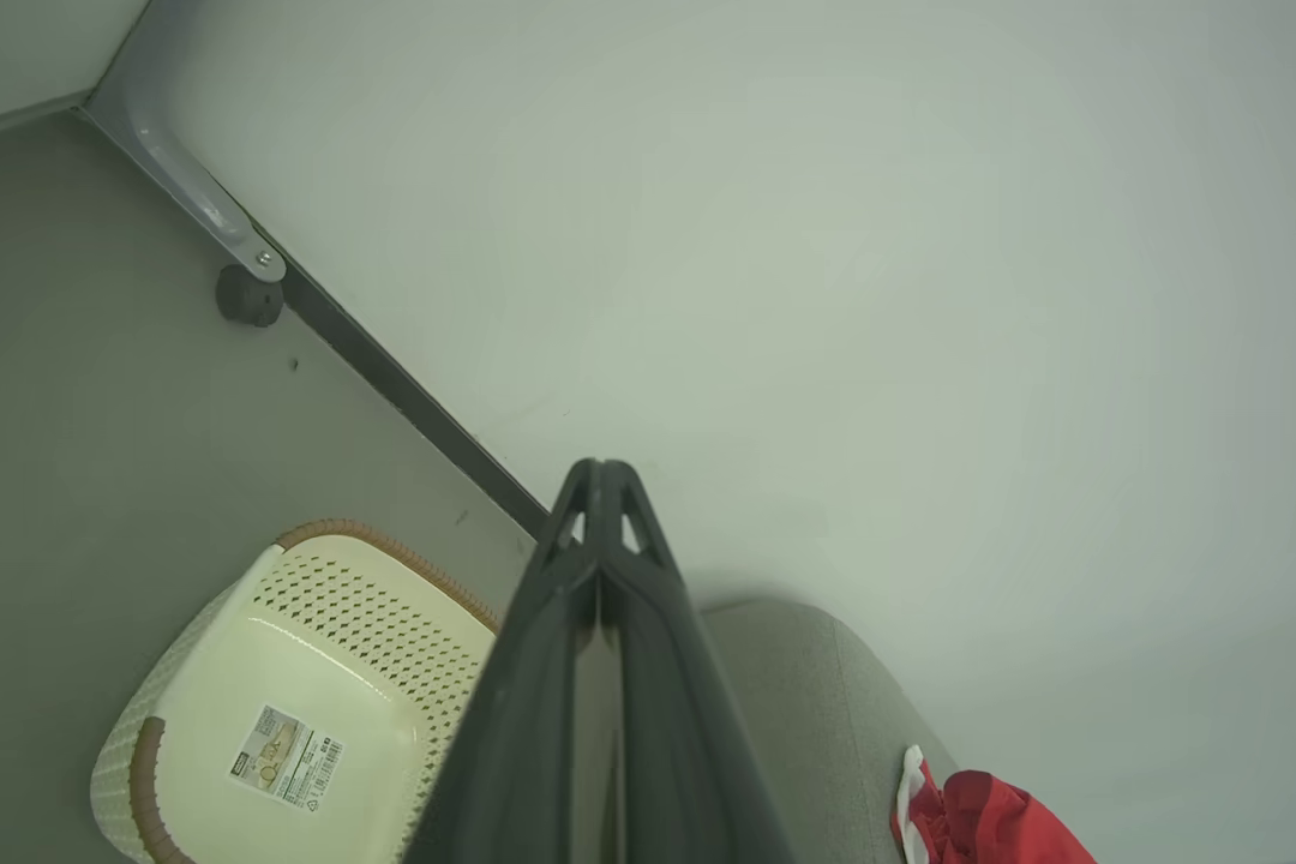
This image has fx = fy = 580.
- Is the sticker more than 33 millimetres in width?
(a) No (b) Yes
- (b) Yes
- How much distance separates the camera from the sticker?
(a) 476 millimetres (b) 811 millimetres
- (a) 476 millimetres
